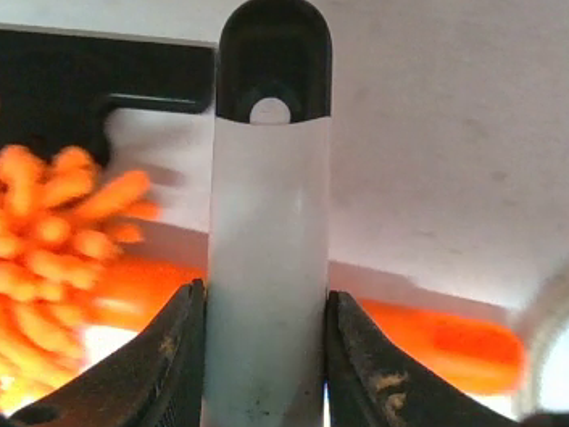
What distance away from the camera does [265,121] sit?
0.477ft

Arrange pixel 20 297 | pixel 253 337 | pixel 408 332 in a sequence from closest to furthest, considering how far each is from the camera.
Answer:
pixel 253 337 → pixel 20 297 → pixel 408 332

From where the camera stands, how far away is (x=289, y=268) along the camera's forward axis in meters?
0.138

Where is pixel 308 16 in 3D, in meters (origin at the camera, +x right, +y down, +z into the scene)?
(0.006, -0.046, 0.151)

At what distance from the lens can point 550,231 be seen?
21.6 cm

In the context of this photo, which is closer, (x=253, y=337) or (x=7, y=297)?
(x=253, y=337)

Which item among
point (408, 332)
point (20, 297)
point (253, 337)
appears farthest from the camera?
point (408, 332)

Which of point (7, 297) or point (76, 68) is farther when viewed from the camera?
point (76, 68)

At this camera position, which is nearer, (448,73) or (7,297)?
(7,297)

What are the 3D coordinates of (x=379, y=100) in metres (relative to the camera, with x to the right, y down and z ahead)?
(0.031, -0.037, 0.211)

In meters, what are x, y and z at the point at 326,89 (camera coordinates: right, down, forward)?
(0.010, -0.029, 0.151)

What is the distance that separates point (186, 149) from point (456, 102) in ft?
0.297

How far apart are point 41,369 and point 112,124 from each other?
3.17 inches

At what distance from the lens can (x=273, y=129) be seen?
14.5 cm

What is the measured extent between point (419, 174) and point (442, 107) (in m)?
0.023

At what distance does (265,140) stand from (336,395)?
59 mm

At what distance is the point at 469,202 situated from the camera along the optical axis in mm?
215

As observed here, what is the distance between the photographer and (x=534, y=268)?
218 millimetres

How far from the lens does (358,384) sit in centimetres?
9.3

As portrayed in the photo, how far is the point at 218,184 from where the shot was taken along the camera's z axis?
0.144m

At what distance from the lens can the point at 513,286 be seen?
21.8cm

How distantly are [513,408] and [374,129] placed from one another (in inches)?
4.21

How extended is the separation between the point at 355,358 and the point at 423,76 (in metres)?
0.131
